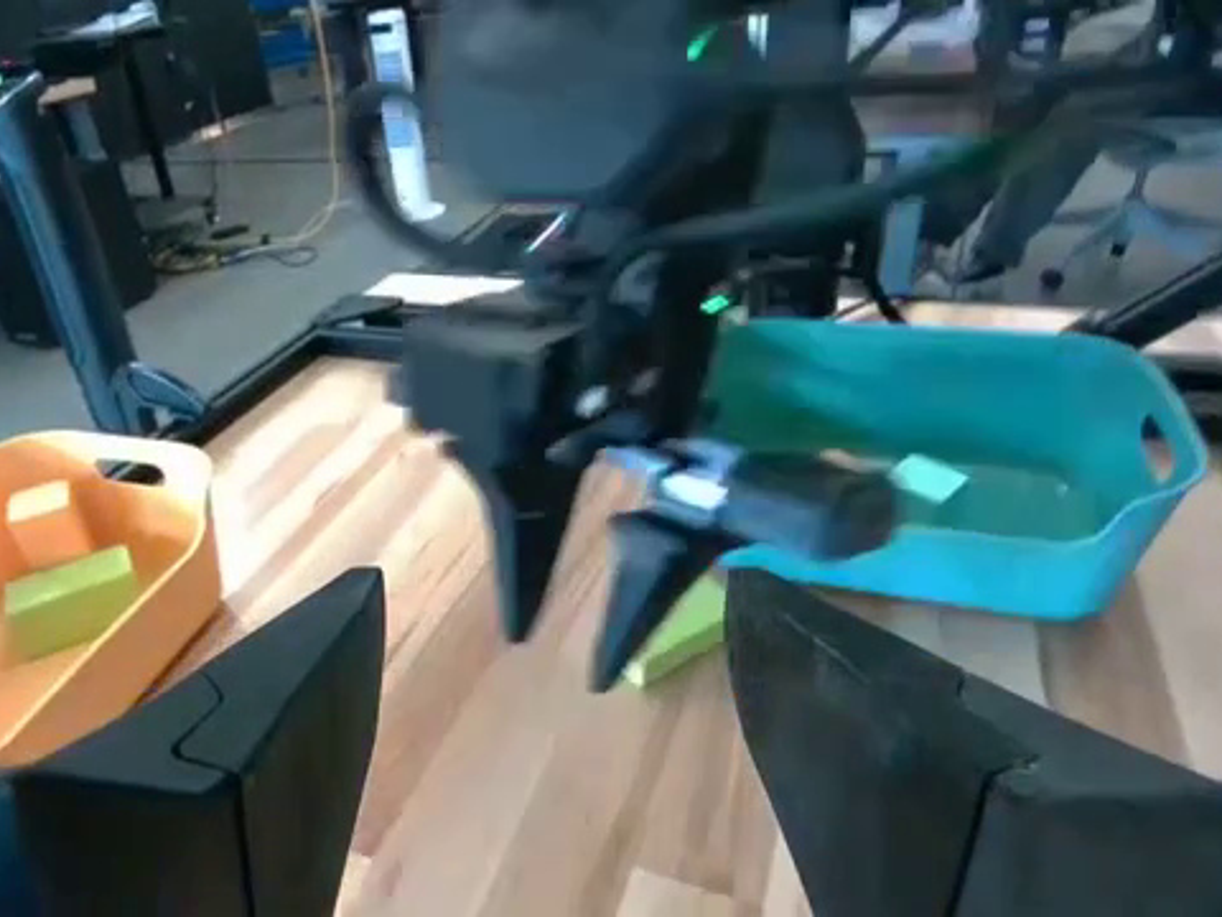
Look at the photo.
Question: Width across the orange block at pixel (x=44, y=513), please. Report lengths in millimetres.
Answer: The width across the orange block at pixel (x=44, y=513) works out to 33 millimetres.

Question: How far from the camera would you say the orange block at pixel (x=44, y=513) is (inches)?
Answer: Relative to the camera, the orange block at pixel (x=44, y=513) sits at a depth of 16.0 inches.

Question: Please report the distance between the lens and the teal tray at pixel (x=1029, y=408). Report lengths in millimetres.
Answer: The camera sees the teal tray at pixel (x=1029, y=408) at a depth of 428 millimetres.

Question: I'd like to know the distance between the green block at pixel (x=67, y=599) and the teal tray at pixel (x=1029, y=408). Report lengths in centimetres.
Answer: The 3D distance between the green block at pixel (x=67, y=599) and the teal tray at pixel (x=1029, y=408) comes to 49.8 centimetres.

